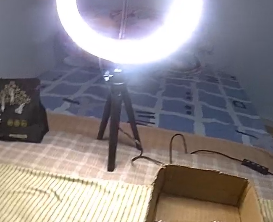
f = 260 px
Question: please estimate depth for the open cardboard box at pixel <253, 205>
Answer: around 37cm

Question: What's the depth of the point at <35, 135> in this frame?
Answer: around 58cm

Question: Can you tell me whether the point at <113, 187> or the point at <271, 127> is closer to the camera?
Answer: the point at <113, 187>

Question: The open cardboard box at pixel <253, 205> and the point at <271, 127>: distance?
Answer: around 154cm

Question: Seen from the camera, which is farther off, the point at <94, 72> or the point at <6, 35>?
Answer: the point at <94, 72>

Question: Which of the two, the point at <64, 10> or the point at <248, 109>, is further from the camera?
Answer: the point at <248, 109>

